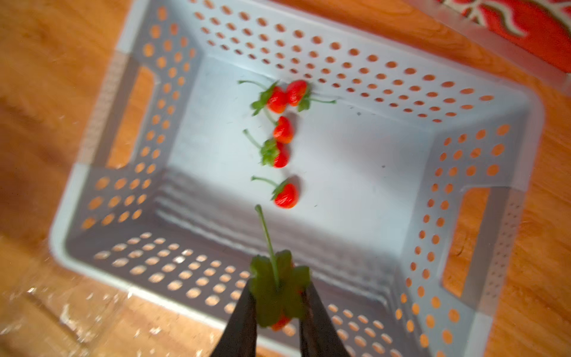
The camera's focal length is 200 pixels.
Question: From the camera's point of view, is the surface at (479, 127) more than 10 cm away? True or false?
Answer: true

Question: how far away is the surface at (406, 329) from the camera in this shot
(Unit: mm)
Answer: 177 mm

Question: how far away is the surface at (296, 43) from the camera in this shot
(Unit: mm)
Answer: 166 mm

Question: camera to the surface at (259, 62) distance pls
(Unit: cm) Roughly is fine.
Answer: 21 cm

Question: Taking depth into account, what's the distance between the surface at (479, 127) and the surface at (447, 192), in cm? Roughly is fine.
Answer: 6 cm

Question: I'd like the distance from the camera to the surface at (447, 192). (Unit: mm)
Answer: 180 mm

